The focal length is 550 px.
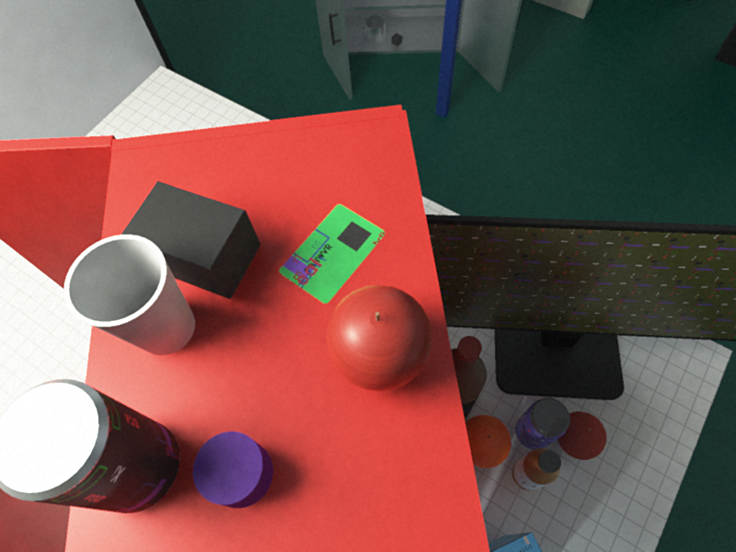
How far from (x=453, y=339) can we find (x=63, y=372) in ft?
2.38

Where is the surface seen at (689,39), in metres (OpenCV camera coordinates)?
(1.404, -1.035, 2.420)

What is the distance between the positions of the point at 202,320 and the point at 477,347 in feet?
1.22

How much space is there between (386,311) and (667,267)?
18.72 inches

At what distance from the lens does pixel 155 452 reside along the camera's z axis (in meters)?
0.37

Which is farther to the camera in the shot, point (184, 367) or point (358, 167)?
point (358, 167)

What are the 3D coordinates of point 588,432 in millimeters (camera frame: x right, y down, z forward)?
(347, 247, 874)

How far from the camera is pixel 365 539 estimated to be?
0.38 metres

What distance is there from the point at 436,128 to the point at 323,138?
5.948ft

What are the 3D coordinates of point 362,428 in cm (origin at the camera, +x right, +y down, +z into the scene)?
(-0.4, 11.5, 41.7)

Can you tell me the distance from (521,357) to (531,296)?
23.5 centimetres

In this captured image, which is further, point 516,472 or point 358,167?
point 516,472

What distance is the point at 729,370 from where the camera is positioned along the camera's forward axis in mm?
1772

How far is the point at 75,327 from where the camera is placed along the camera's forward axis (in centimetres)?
107.1

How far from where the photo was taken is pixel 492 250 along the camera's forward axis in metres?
0.68

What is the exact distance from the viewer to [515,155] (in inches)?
85.99

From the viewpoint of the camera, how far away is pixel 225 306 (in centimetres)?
46.7

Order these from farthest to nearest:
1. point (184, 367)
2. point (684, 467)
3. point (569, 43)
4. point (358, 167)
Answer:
point (569, 43) > point (684, 467) > point (358, 167) > point (184, 367)

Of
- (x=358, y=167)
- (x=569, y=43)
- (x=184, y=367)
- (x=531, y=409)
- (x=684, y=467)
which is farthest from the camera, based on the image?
(x=569, y=43)

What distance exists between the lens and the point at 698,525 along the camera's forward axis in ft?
5.18

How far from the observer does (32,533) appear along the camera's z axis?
52.6 cm

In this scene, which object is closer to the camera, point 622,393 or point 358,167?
point 358,167

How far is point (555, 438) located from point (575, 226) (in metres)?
0.38
